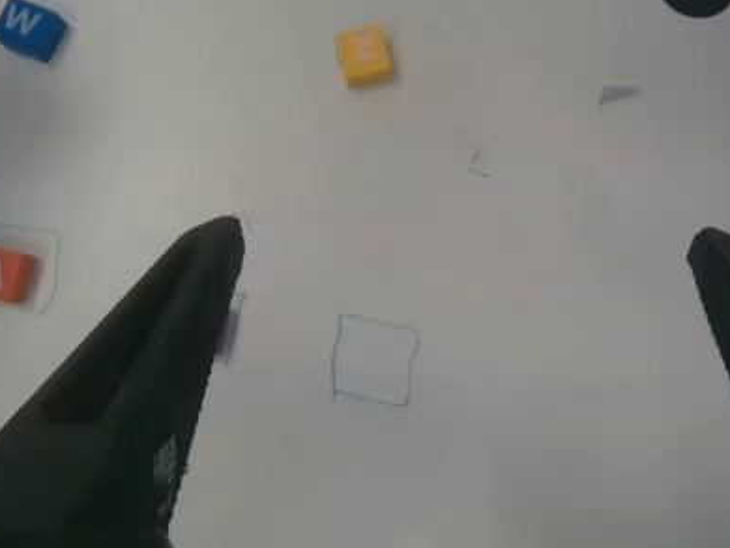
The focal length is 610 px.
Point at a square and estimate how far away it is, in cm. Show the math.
Position in the image: (375, 348)
Edges: (333, 353), (410, 367)
Span in the image = √((410 - 333)² + (367 - 353)²) = 78 px
Physical span ≈ 4.8 cm
Depth = focal length × physical span / span in the image = 610 × 4.8 / 78 = 37.5 cm
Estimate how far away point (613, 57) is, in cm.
40.2
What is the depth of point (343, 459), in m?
0.362
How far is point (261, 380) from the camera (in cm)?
36.4
